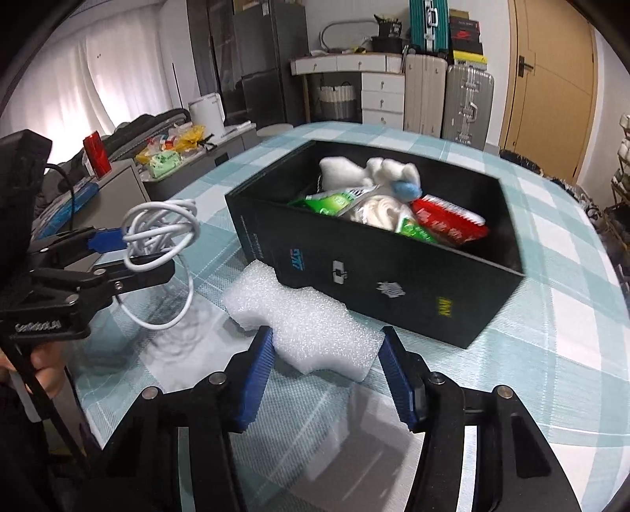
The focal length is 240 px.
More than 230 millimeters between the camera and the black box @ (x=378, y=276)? no
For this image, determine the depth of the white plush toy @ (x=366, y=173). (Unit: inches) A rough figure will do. 7 inches
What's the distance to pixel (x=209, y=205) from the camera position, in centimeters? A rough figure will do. 28 centimeters
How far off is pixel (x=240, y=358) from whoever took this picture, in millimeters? 87 millimeters
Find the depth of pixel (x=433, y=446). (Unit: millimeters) 46 millimeters
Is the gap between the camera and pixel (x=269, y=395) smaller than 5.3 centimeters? no
